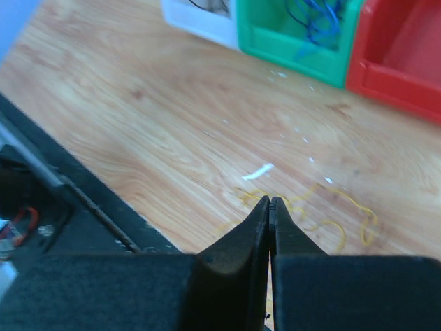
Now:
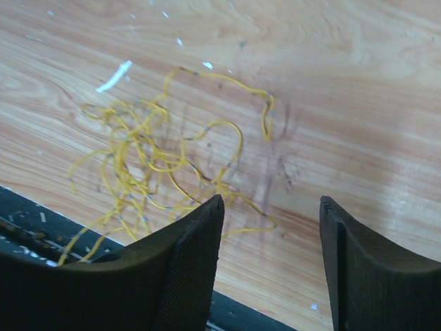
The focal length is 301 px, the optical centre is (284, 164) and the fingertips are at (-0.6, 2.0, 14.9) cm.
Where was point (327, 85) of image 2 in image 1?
[415, 214]
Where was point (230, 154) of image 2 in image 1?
[333, 247]
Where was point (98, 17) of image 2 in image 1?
[258, 131]
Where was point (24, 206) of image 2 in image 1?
[158, 244]
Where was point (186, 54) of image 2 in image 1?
[314, 169]
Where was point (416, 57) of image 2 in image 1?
out of view
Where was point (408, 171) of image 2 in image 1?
out of view
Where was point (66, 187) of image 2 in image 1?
[201, 240]
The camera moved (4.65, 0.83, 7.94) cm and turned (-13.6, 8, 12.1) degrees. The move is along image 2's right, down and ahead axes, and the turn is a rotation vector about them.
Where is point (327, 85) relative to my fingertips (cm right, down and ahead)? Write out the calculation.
Match in image 1: (415, 214)
Lens distortion: small
Without the rotation = (415, 214) rotated by (13.6, -8, -12.1) degrees = (367, 119)
Disparity in x = 367 - 327 = 40 px
Pixels from centre = 367 - 284 = 83 px
Depth = (focal length * move right - pixels from centre * move ahead) / disparity = (301 * 4.65 - 83 * 7.94) / 40 = (1399.65 - 659.02) / 40 = 740.63 / 40 = 18.5 cm
Right of the camera = (x - centre x) * depth / focal length = (327 - 284) * 18.5 / 301 = 2.6 cm
Down from the camera = (y - centre y) * depth / focal length = (85 - 164) * 18.5 / 301 = -4.9 cm
Offset = (right, down, depth) - fingertips = (2.6, -4.9, 18.5) - (-0.6, 2.0, 14.9) = (3.2, -6.9, 3.6) cm
Between the fingers? no
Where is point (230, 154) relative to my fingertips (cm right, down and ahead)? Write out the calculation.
Match in image 1: (333, 247)
Lens distortion: small
Without the rotation = (333, 247) rotated by (13.6, -8, -12.1) degrees = (298, 166)
Disparity in x = 298 - 230 = 68 px
Pixels from centre = 298 - 284 = 14 px
Depth = (focal length * move right - pixels from centre * move ahead) / disparity = (301 * 4.65 - 14 * 7.94) / 68 = (1399.65 - 111.16) / 68 = 1288.49 / 68 = 18.9 cm
Right of the camera = (x - centre x) * depth / focal length = (230 - 284) * 18.9 / 301 = -3.4 cm
Down from the camera = (y - centre y) * depth / focal length = (154 - 164) * 18.9 / 301 = -0.6 cm
Offset = (right, down, depth) - fingertips = (-3.4, -0.6, 18.9) - (-0.6, 2.0, 14.9) = (-2.8, -2.6, 4.0) cm
Between the fingers? no
